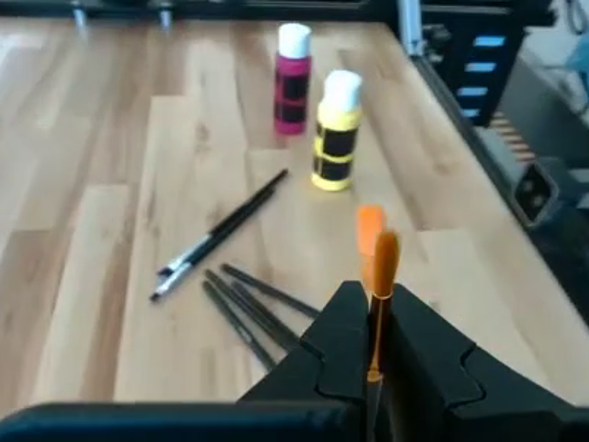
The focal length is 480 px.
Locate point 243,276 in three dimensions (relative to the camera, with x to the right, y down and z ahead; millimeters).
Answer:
(-36, 39, 338)

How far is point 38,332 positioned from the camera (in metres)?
0.303

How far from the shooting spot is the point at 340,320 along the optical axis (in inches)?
3.26

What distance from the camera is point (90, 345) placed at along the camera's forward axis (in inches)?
11.69

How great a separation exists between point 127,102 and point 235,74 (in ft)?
0.419

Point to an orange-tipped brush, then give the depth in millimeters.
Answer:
(379, 279), 97 millimeters

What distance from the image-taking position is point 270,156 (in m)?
0.448

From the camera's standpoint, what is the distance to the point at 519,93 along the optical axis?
7.854ft

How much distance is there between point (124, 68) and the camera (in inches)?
21.82

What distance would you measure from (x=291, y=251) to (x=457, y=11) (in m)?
0.532

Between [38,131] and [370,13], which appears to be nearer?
[38,131]

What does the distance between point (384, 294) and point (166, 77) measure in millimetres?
508

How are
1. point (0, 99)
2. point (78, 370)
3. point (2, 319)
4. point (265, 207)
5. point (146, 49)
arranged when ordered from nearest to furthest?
point (78, 370)
point (2, 319)
point (265, 207)
point (0, 99)
point (146, 49)

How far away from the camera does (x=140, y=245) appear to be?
359 millimetres

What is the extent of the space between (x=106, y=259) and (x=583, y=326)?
1.123 ft

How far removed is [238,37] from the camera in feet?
2.077

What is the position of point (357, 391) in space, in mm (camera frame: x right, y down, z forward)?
(8, 22, 61)

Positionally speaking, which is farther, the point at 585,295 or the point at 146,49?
the point at 146,49
